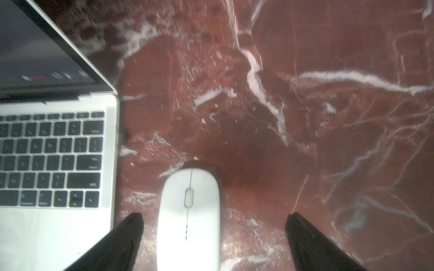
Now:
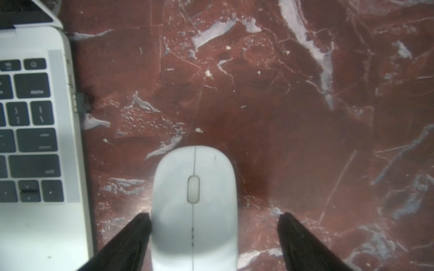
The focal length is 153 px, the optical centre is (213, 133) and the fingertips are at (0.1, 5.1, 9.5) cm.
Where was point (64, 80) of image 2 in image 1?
[113, 124]
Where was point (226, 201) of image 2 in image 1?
[212, 207]
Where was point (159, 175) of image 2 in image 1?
[165, 190]
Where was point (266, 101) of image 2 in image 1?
[241, 139]
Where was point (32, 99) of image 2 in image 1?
[91, 136]
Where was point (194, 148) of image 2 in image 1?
[191, 170]
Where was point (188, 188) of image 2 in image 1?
[185, 197]
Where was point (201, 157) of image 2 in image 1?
[195, 175]
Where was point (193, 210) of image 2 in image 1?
[188, 212]
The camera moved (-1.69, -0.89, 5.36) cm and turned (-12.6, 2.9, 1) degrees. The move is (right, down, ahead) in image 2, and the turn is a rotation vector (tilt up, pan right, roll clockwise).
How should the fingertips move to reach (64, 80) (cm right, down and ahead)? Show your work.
In image 1: (113, 124)
Lens distortion: small
Corrected for the turn = (113, 124) rotated by (12.6, -2.9, -1) degrees = (97, 90)
Shift in x = 97 − 64 = 33 px
Pixels from centre = 97 − 213 = -116 px
Depth = (focal length × move right − pixels from centre × move ahead) / shift = (153 × (-1.69) − (-116) × 5.36) / 33 = (-258.57 − (-621.76)) / 33 = 363.19 / 33 = 11.0 cm
Right of the camera ≈ -10.8 cm
Down from the camera ≈ -3.6 cm
Offset = (right, down, depth) − fingertips = (-10.8, -3.6, 11.0) − (0.1, 5.1, 9.5) = (-10.9, -8.7, 1.5) cm
Between the fingers? no
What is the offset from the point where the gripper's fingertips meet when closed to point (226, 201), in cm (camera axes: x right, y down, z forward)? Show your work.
In image 1: (212, 207)
Lens distortion: small
Corrected for the turn = (212, 207) rotated by (12.6, -2.9, -1) degrees = (206, 169)
Shift in y = 169 − 201 = -32 px
Pixels from centre = 169 − 133 = 36 px
Depth = (focal length × move down − pixels from centre × move ahead) / shift = (153 × (-0.89) − 36 × 5.36) / (-32) = (-136.17 − 192.96) / (-32) = -329.13 / (-32) = 10.3 cm
Right of the camera ≈ 0.9 cm
Down from the camera ≈ 4.3 cm
Offset = (right, down, depth) − fingertips = (0.9, 4.3, 10.3) − (0.1, 5.1, 9.5) = (0.8, -0.8, 0.8) cm
Between the fingers? maybe
